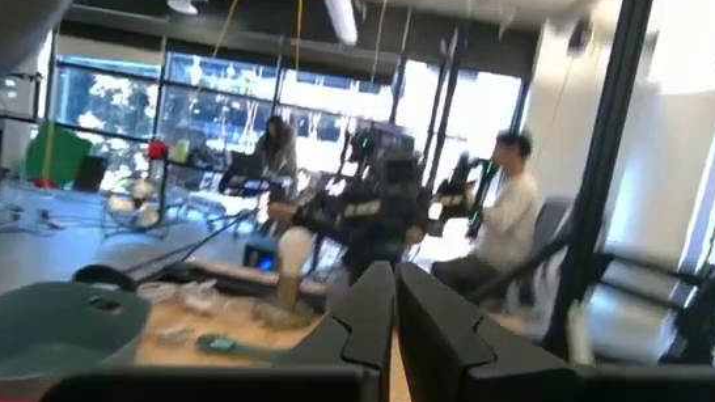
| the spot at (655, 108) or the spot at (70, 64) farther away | spot at (70, 64) |
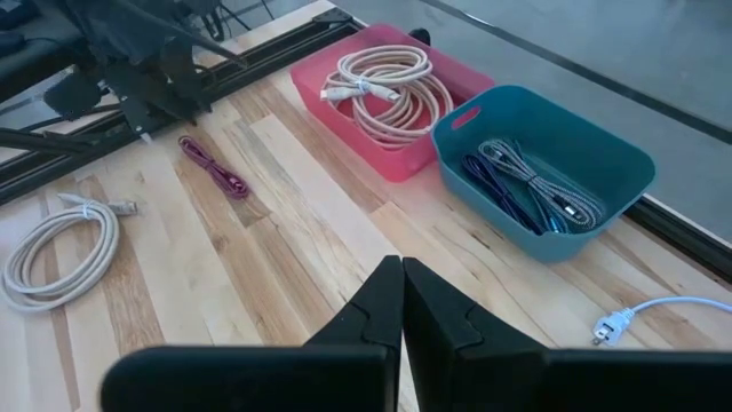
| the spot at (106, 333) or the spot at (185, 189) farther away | spot at (185, 189) |
